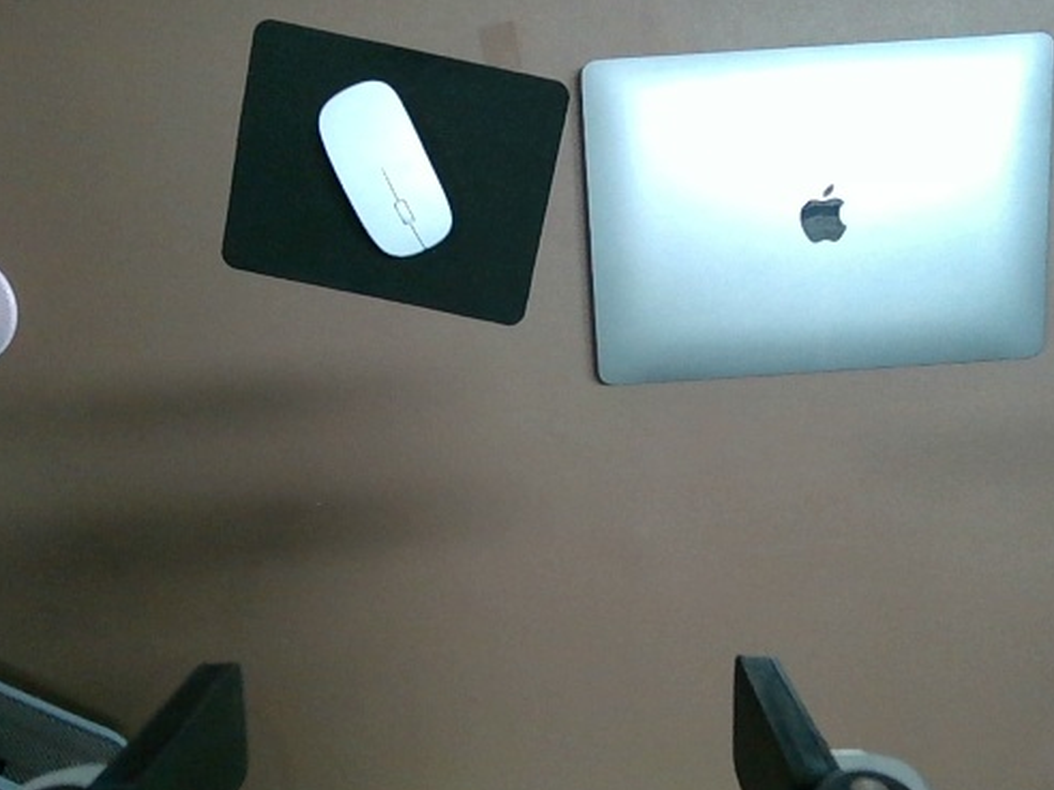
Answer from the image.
Exceeds 10 cm in width: the silver-grey laptop located at (804,210)?
=> yes
How long is the silver-grey laptop located at (804,210) from one end to the other? Give it in cm. A rough figure will do. Digits only.
=> 30
